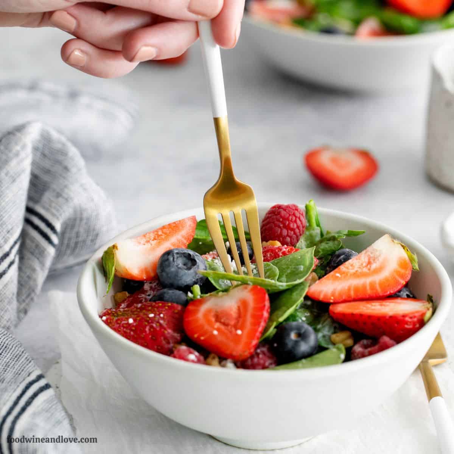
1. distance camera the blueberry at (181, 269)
The scene depth at the blueberry at (181, 269) is 421 mm.
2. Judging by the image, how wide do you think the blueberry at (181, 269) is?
The estimated width of the blueberry at (181, 269) is 22 mm.
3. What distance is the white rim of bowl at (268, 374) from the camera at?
Measured from the camera, the white rim of bowl at (268, 374) is 363 mm away.
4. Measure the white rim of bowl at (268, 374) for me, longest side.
The physical length of the white rim of bowl at (268, 374) comes to roughly 149 mm.
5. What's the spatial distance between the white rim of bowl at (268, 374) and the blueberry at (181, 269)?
The real-world distance between the white rim of bowl at (268, 374) and the blueberry at (181, 269) is approximately 77 mm.
